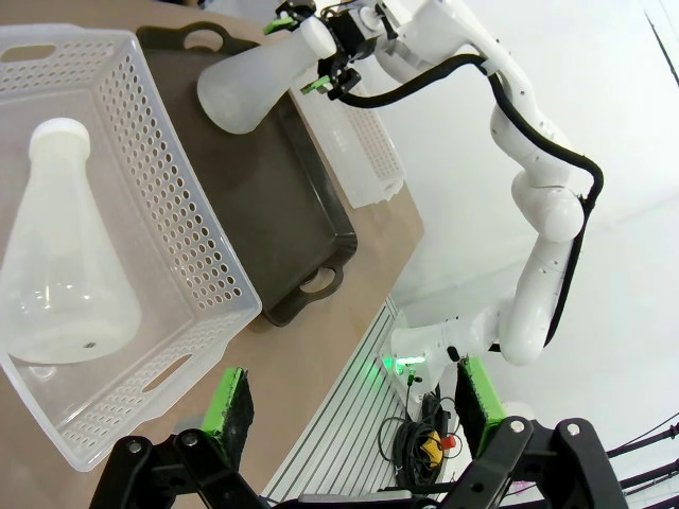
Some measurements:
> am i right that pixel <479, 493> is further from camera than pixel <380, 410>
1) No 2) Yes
1)
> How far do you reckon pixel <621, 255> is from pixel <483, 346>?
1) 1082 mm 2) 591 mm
1)
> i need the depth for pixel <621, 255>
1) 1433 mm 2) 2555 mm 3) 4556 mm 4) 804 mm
1)
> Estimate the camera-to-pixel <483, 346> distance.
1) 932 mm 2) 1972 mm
1)
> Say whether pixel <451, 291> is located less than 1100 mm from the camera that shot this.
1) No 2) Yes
1)
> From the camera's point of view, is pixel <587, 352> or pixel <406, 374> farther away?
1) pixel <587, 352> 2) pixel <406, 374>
1)
